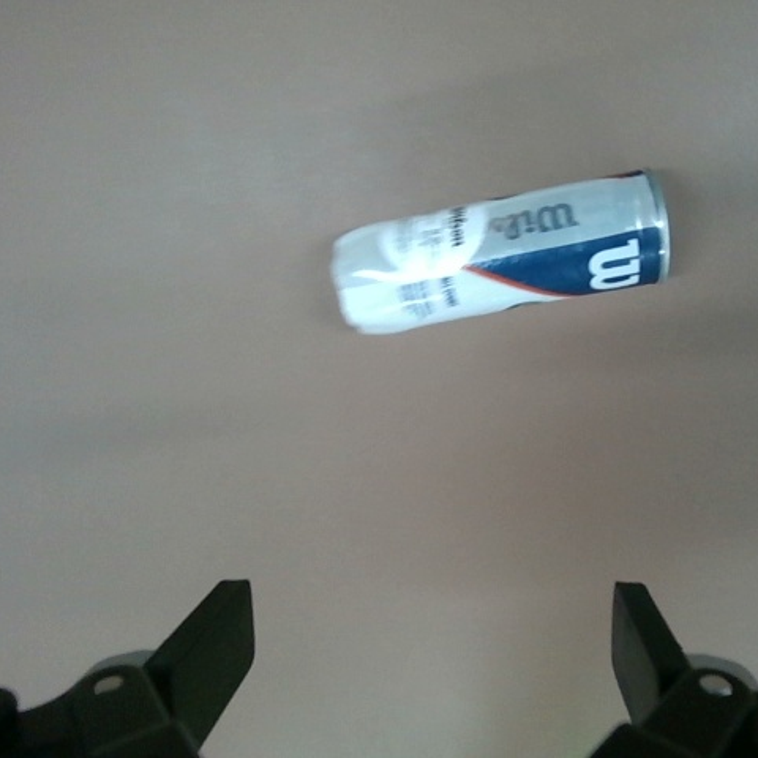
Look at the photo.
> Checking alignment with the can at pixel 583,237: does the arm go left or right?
Right, I think.
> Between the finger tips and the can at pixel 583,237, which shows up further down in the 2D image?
In the 2D image, the finger tips appear further down.
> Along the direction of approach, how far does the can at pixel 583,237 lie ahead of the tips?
Roughly 22.6 cm ahead of the tips.
